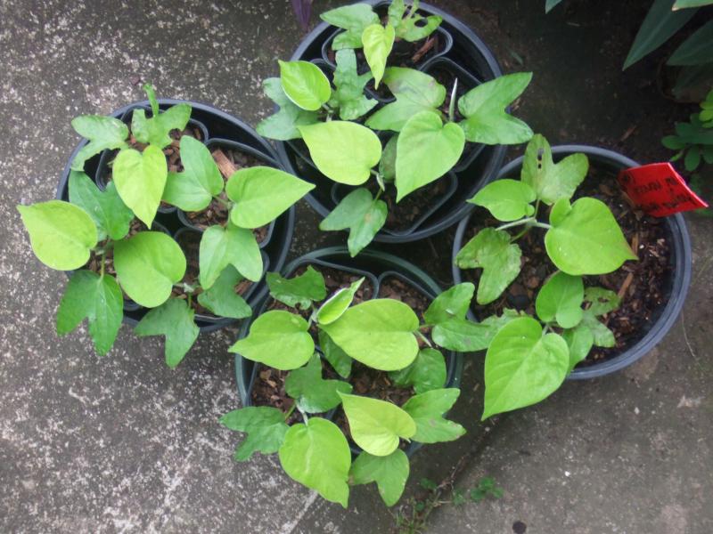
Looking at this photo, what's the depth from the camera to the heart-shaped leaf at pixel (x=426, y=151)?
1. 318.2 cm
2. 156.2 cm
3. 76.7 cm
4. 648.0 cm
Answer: 3. 76.7 cm
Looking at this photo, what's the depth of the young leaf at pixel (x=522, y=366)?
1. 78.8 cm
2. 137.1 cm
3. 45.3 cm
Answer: 1. 78.8 cm
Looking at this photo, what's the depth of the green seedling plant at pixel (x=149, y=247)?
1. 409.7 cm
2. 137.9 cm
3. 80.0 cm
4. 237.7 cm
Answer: 3. 80.0 cm
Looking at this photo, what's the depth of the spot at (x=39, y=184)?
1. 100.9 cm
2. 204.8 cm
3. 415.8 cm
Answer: 1. 100.9 cm
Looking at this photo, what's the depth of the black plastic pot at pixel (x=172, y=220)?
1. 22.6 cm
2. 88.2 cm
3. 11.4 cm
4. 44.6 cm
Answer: 2. 88.2 cm
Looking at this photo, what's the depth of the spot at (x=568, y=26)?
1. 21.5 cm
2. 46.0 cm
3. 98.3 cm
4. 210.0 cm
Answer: 3. 98.3 cm
